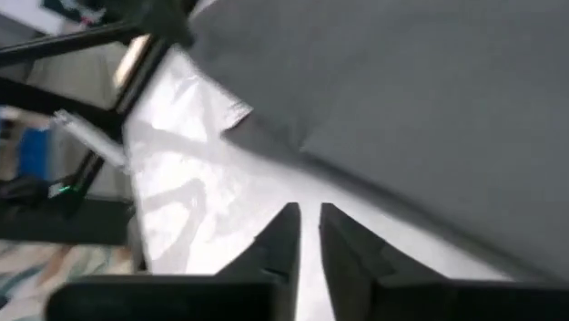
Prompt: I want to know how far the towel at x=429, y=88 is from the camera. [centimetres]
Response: 20.6 cm

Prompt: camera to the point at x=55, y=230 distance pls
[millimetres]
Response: 1905 mm

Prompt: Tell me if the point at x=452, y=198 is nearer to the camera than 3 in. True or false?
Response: false

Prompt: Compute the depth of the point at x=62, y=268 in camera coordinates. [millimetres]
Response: 1843 mm

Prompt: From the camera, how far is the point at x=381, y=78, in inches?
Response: 9.2 in

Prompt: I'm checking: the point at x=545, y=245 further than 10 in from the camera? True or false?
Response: false

